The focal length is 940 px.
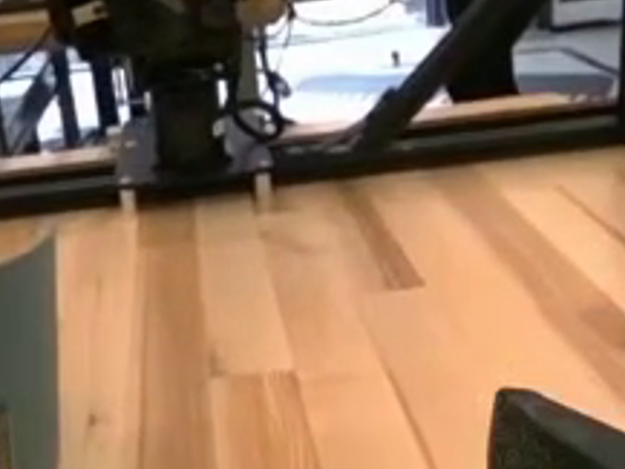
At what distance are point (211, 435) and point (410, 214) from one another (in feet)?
0.990

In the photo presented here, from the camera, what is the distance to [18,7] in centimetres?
208.1

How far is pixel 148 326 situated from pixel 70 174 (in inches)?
11.90

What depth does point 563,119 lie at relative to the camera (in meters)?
0.838

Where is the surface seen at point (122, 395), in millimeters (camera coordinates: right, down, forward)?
(-97, 82, 465)

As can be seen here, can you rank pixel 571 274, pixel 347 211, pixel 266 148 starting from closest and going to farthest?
pixel 571 274, pixel 347 211, pixel 266 148

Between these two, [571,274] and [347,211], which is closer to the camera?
[571,274]

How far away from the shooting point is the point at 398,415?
437 mm

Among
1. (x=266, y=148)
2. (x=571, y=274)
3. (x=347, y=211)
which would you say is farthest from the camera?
(x=266, y=148)

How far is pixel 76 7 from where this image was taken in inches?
21.62

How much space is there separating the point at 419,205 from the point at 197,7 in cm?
22.3

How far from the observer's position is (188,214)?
28.25 inches

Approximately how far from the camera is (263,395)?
0.460 m

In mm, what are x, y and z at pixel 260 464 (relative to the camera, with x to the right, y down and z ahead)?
(-23, 100, 405)

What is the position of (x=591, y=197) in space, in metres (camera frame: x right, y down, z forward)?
(0.191, -0.025, 0.695)

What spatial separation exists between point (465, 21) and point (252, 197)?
0.218 meters

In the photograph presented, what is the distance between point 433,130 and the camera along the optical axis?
814 millimetres

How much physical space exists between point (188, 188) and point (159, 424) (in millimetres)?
332

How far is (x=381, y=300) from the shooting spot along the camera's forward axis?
0.554 meters

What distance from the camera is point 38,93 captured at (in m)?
2.978

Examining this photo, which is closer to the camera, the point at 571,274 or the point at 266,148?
the point at 571,274

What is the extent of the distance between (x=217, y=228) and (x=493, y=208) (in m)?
0.194
